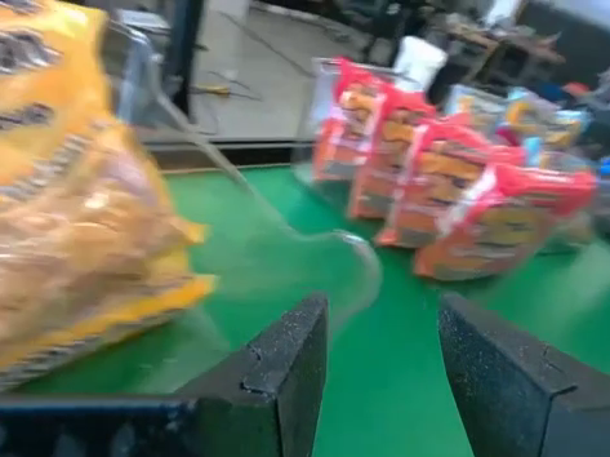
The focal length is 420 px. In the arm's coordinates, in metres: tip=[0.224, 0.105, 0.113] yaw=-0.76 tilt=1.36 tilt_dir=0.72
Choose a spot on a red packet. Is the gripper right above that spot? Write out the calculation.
Red packet: pixel (408, 111)
Going straight down, the gripper lands: below the picture
Offset right in the picture ≈ 0.055 m
Offset up in the picture ≈ 0.298 m
Picture right, in the arm's axes = (cos(yaw), sin(yaw)) = (cos(-0.76), sin(-0.76)) = (0.725, -0.689)
Picture up, in the arm's axes = (-sin(yaw), cos(yaw)) = (0.689, 0.725)
Move = offset right × picture right + offset up × picture up = 0.055 × (0.725, -0.689) + 0.298 × (0.689, 0.725) = (0.245, 0.178) m
New position = tip + move = (0.224, 0.105) + (0.245, 0.178) = (0.469, 0.283) m
Distance to move = √(0.245² + 0.178²) = 0.303 m
Lined up (within 0.02 m)? 0.303 ≥ 0.02, so no
